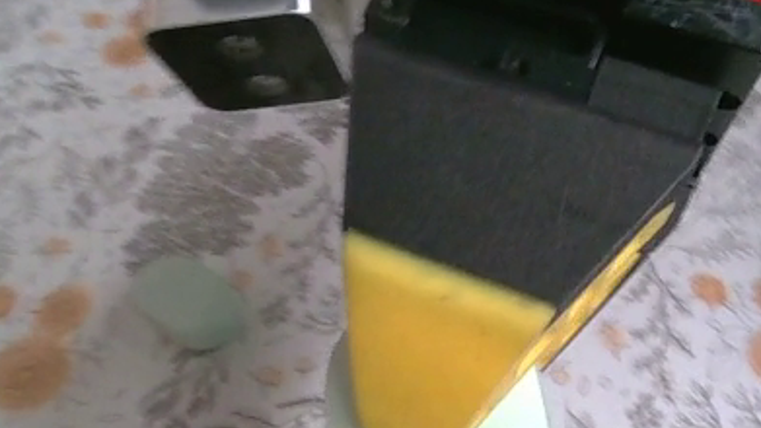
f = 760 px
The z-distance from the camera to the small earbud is 16.5 in.
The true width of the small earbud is 1.7 in.
